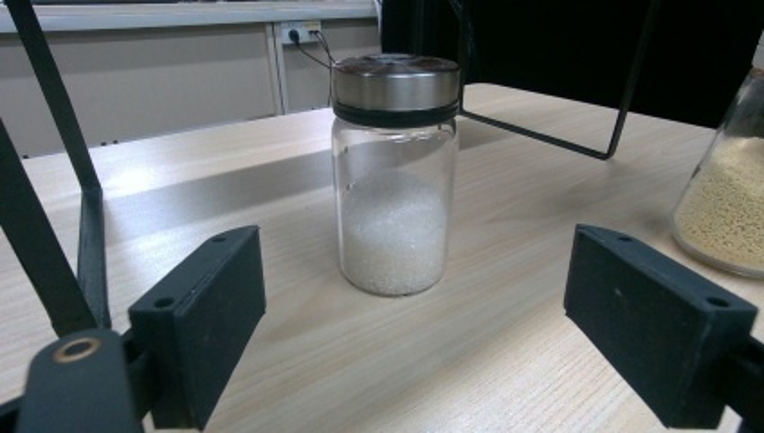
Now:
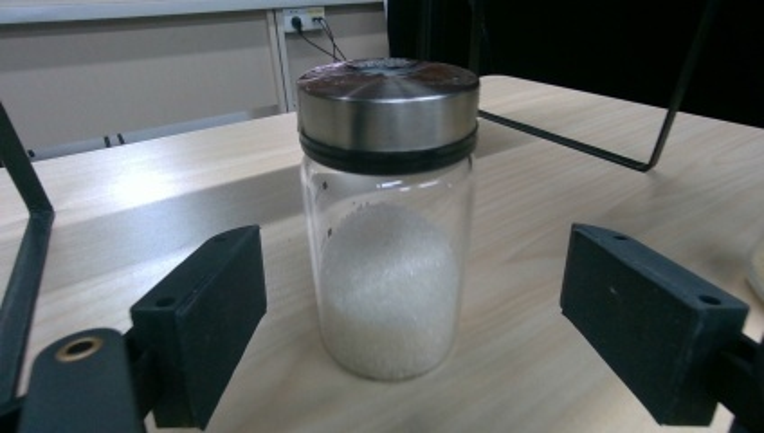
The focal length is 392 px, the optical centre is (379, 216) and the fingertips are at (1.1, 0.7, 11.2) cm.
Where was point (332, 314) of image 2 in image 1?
[352, 242]
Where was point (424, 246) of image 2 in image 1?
[419, 196]
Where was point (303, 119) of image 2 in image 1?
[337, 91]
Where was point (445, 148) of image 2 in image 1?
[435, 110]
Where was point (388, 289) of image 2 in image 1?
[394, 223]
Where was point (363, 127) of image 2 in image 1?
[379, 93]
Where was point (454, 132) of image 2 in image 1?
[442, 99]
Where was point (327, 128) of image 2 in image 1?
[355, 95]
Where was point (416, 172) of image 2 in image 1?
[415, 127]
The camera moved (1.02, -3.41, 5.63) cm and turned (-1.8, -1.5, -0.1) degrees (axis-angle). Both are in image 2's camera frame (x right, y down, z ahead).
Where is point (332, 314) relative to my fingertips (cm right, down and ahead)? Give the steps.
Same point in image 1: (352, 242)
Lens distortion: small
With the camera's turn undone = (352, 242) rotated by (1.8, 1.5, 0.1) degrees = (362, 230)
Disparity in y = 230 - 314 = -84 px
Pixels from centre = 230 - 216 = 14 px
Depth = (focal length * move down - pixels from centre * move ahead) / disparity = (392 * (-3.41) - 14 * 5.63) / (-84) = (-1336.72 - 78.82) / (-84) = -1415.54 / (-84) = 16.9 cm
Right of the camera = (x - centre x) * depth / focal length = (332 - 379) * 16.9 / 392 = -2.0 cm
Down from the camera = (y - centre y) * depth / focal length = (314 - 216) * 16.9 / 392 = 4.2 cm
Offset = (right, down, depth) - fingertips = (-2.0, 4.2, 16.9) - (1.1, 0.7, 11.2) = (-3.1, 3.5, 5.7) cm
Between the fingers? no
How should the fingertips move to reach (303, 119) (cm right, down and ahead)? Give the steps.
Same point in image 1: (337, 91)
Lens distortion: small
With the camera's turn undone = (337, 91) rotated by (1.8, 1.5, 0.1) degrees = (347, 78)
Disparity in x = 347 - 303 = 44 px
Pixels from centre = 347 - 379 = -32 px
Depth = (focal length * move right - pixels from centre * move ahead) / disparity = (392 * 1.02 - (-32) * 5.63) / 44 = (399.84 - (-180.16)) / 44 = 580 / 44 = 13.2 cm
Right of the camera = (x - centre x) * depth / focal length = (303 - 379) * 13.2 / 392 = -2.6 cm
Down from the camera = (y - centre y) * depth / focal length = (119 - 216) * 13.2 / 392 = -3.3 cm
Offset = (right, down, depth) - fingertips = (-2.6, -3.3, 13.2) - (1.1, 0.7, 11.2) = (-3.7, -4.0, 2.0) cm
Between the fingers? no
